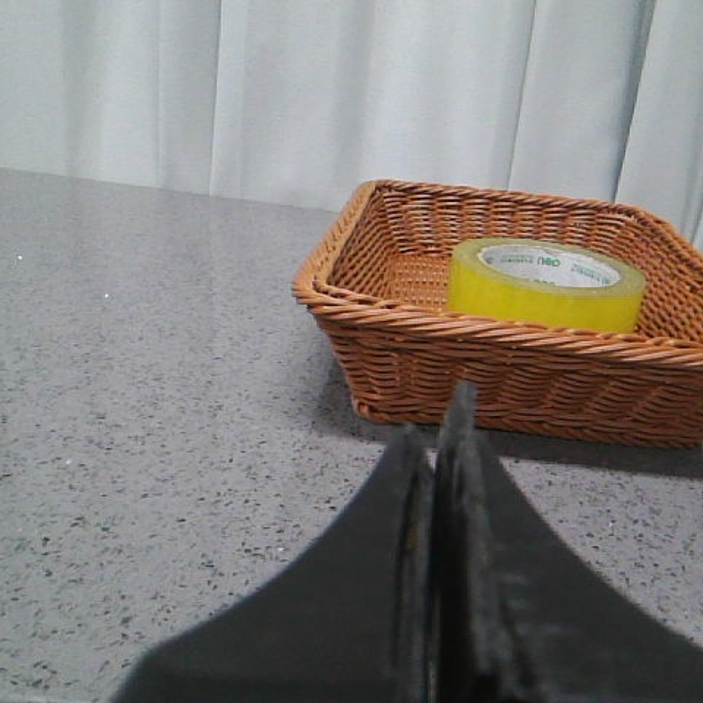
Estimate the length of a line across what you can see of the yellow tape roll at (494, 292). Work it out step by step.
True span ~ 10.4 cm
Edges: (450, 269), (641, 297)
Apparent span = sqrt((641 - 450)**2 + (297 - 269)**2) = 193 px
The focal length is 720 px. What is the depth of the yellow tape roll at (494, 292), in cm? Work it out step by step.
Distance from the camera = focal length * true span / apparent span = 720 * 10.4 / 193 = 38.8 cm
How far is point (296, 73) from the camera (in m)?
0.730
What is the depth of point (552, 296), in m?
0.359
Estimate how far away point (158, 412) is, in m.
0.331
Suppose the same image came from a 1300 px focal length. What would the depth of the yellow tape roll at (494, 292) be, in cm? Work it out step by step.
Distance from the camera = focal length * true span / apparent span = 1300 * 10.4 / 193 = 70.1 cm
